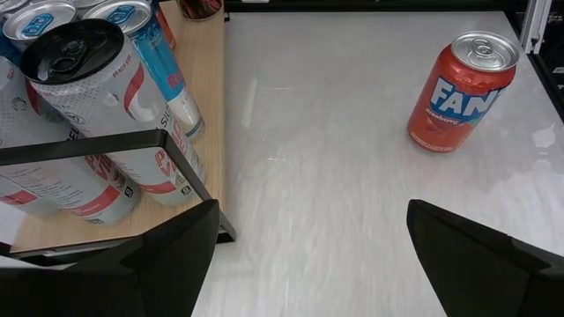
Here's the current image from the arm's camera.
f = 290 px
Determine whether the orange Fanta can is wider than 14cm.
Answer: nope
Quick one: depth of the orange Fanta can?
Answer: ~25.6cm
